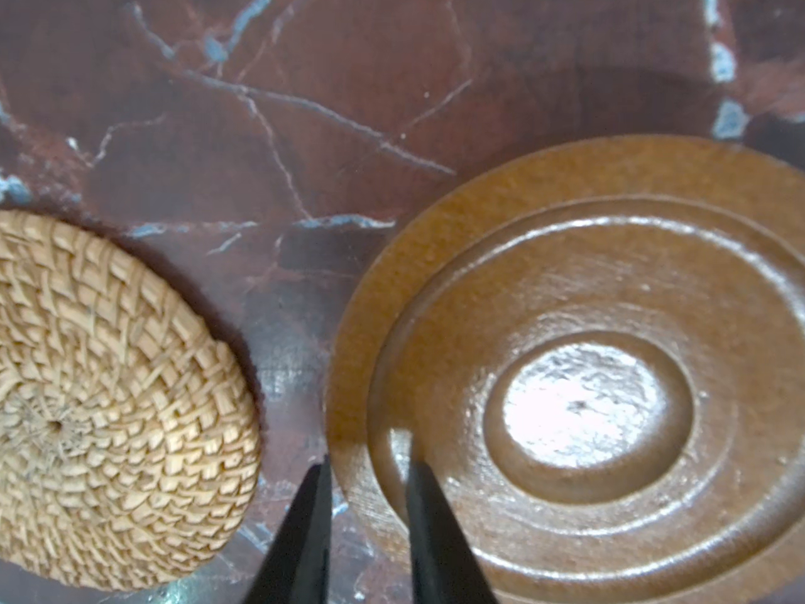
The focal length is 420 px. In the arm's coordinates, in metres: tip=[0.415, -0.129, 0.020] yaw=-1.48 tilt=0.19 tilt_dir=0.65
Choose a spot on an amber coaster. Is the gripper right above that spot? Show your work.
Amber coaster: pixel (618, 382)
Going straight down, the gripper lands at: (366, 486)
Error right in the picture ~ 0.051 m
Error up in the picture ~ 0.027 m
Picture right, in the arm's axes = (cos(yaw), sin(yaw)) = (cos(-1.48), sin(-1.48)) = (0.091, -0.996)
Picture up, in the arm's axes = (-sin(yaw), cos(yaw)) = (0.996, 0.091)
Move = error right * picture right + error up * picture up = 0.051 * (0.091, -0.996) + 0.027 * (0.996, 0.091) = (0.032, -0.048) m
New position = tip + move = (0.415, -0.129) + (0.032, -0.048) = (0.447, -0.177) m
Distance to move = sqrt(0.032**2 + (-0.048)**2) = 0.058 m
Lined up (within 0.02 m)? 0.058 >= 0.02, so no
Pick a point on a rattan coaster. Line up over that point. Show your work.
Rattan coaster: pixel (48, 395)
Going straight down, the gripper lands at: (366, 486)
Error right in the picture ~ -0.079 m
Error up in the picture ~ 0.013 m
Picture right, in the arm's axes = (cos(yaw), sin(yaw)) = (cos(-1.48), sin(-1.48)) = (0.091, -0.996)
Picture up, in the arm's axes = (-sin(yaw), cos(yaw)) = (0.996, 0.091)
Move = error right * picture right + error up * picture up = -0.079 * (0.091, -0.996) + 0.013 * (0.996, 0.091) = (0.006, 0.080) m
New position = tip + move = (0.415, -0.129) + (0.006, 0.080) = (0.421, -0.049) m
Distance to move = sqrt(0.006**2 + 0.080**2) = 0.080 m
Lined up already (within 0.02 m)? 0.080 >= 0.02, so no
